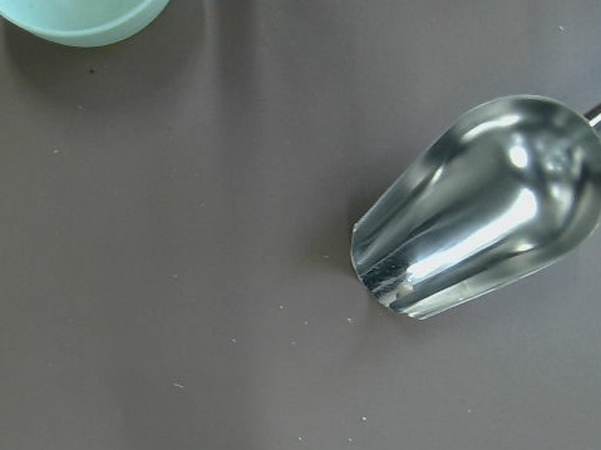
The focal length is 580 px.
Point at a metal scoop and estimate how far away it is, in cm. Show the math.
Location: (486, 208)
Opposite edges: (473, 109), (544, 268)
Apparent span = √((544 - 473)² + (268 - 109)²) = 174 px
Real span ≈ 9.8 cm
Distance = focal length × real span / apparent span = 580 × 9.8 / 174 = 32.7 cm
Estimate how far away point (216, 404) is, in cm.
37.4
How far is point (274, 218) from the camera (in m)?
0.37
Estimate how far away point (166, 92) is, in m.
0.38
